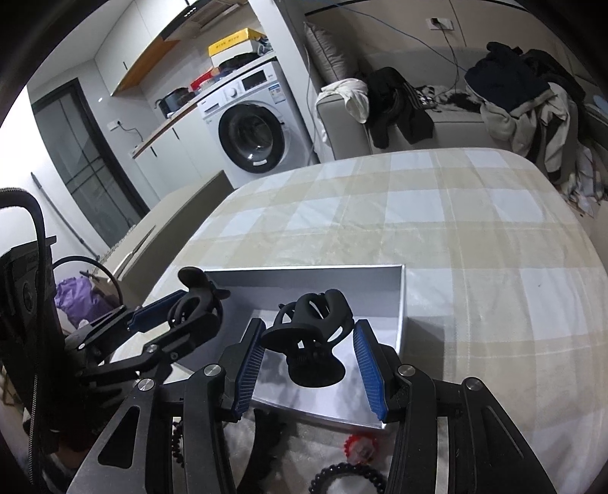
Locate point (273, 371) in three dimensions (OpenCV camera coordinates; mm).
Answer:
(-32, 93, 185)

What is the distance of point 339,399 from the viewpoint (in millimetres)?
151

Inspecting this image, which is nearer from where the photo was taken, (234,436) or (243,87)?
(234,436)

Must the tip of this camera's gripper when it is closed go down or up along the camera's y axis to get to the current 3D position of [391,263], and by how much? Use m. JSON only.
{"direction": "up", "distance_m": 0.037}

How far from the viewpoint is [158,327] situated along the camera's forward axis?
0.281 metres

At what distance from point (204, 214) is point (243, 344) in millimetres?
550

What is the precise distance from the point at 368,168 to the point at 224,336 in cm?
35.4

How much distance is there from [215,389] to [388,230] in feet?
0.790

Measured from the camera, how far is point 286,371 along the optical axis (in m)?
0.181

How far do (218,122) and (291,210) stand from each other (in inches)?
48.87

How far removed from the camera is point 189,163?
1592 mm

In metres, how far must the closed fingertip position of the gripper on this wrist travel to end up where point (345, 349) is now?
0.066

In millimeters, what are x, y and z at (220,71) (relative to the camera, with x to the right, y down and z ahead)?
(-579, -1238, 1039)

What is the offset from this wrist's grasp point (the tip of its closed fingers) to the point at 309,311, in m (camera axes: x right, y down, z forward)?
(-0.002, -0.012, -0.010)

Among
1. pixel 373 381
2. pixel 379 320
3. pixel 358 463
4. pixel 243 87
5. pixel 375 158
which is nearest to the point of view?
pixel 373 381

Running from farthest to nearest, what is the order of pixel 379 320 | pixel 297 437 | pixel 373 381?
1. pixel 379 320
2. pixel 297 437
3. pixel 373 381

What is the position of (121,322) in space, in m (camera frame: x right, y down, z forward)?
(-0.151, 0.047, 0.136)

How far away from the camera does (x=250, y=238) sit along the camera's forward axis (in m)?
0.357

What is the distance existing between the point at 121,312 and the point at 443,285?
0.942 ft

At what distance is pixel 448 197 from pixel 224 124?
1374 millimetres

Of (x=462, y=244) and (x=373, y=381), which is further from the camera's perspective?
(x=462, y=244)

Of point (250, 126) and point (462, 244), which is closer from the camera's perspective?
point (462, 244)

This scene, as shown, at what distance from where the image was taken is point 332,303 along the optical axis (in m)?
0.121

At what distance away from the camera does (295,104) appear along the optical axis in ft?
3.502

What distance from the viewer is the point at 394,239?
24.6 centimetres

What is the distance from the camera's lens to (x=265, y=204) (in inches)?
16.69

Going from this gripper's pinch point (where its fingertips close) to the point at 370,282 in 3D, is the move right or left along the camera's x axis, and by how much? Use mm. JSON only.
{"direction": "right", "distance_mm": 39}
